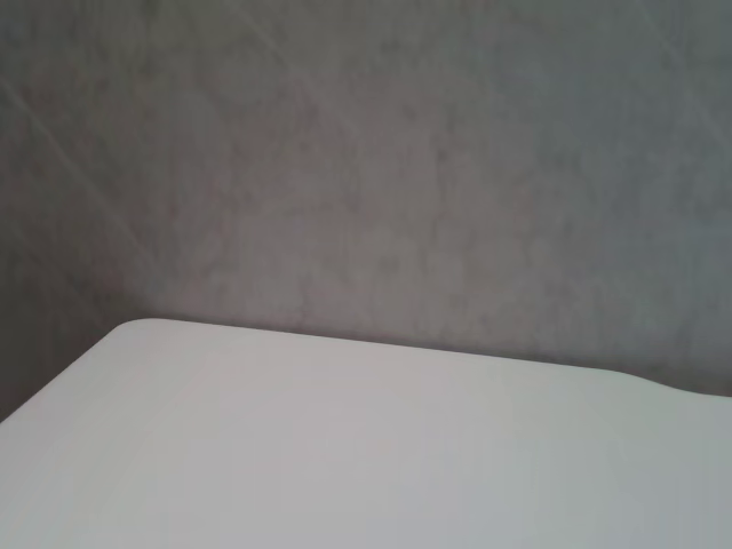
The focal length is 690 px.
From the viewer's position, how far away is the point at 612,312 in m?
0.551

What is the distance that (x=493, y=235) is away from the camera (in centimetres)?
53.9

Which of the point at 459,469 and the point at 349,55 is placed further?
the point at 349,55

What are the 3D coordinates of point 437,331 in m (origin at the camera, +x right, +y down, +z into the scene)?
(0.065, 0.044, 0.570)

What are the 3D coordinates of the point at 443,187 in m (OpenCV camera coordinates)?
(0.064, -0.069, 0.530)

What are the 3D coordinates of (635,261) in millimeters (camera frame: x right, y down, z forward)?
(211, -12, 535)

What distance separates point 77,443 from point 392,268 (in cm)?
26.1

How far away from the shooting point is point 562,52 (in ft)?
1.617

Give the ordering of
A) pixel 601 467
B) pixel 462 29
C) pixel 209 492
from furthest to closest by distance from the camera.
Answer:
1. pixel 462 29
2. pixel 601 467
3. pixel 209 492

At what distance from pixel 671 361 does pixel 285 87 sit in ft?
1.214

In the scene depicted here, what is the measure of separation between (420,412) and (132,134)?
30.2cm

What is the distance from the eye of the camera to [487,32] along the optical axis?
49.2 cm

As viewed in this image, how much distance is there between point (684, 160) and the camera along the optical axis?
510mm

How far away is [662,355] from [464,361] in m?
0.158

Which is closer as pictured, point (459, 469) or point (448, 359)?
point (459, 469)

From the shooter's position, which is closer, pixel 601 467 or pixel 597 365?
pixel 601 467

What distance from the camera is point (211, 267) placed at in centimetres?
56.5

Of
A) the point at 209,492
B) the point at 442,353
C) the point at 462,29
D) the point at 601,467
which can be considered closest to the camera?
the point at 209,492

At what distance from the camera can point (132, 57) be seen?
52.0 cm

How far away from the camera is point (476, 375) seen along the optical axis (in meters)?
0.529

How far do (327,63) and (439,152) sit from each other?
0.343 feet

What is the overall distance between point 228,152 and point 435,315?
20.8 centimetres

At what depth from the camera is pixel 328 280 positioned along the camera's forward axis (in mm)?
561
